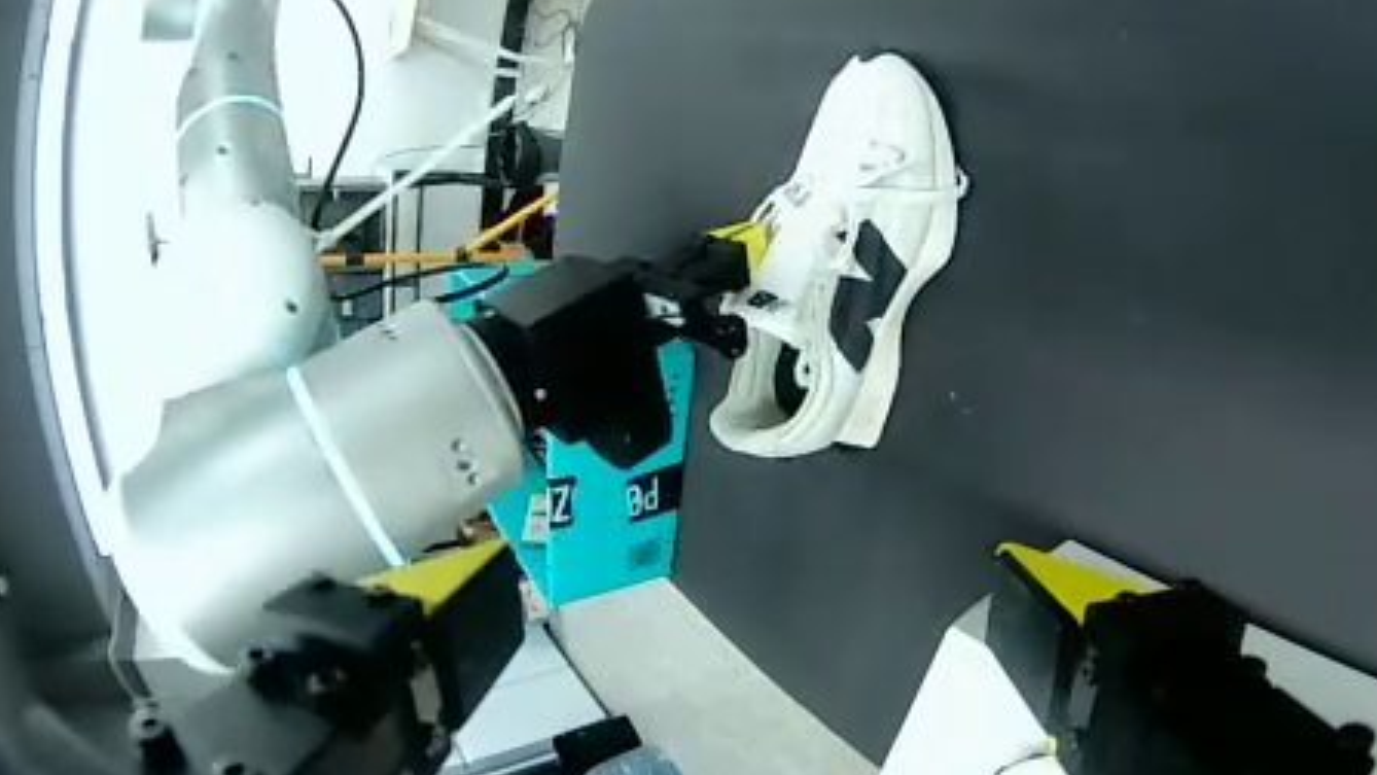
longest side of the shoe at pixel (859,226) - 276 mm
